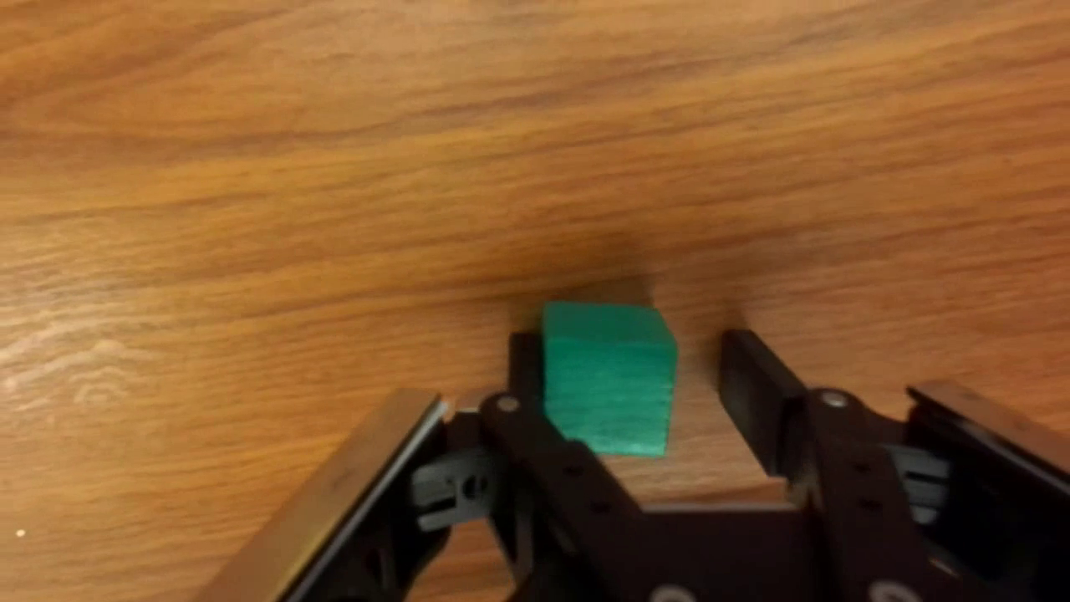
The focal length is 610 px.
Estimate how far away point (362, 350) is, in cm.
16.9
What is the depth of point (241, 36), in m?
0.15
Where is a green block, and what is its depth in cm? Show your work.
Position in the image: (607, 341)
Edge pixels: (545, 375), (673, 382)
Size in pixels = √((673 - 545)² + (382 - 375)²) = 128 px
Physical size ≈ 3.0 cm
Distance = focal length · physical size / size in pixels = 610 · 3.0 / 128 = 14.3 cm
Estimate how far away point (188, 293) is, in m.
0.17
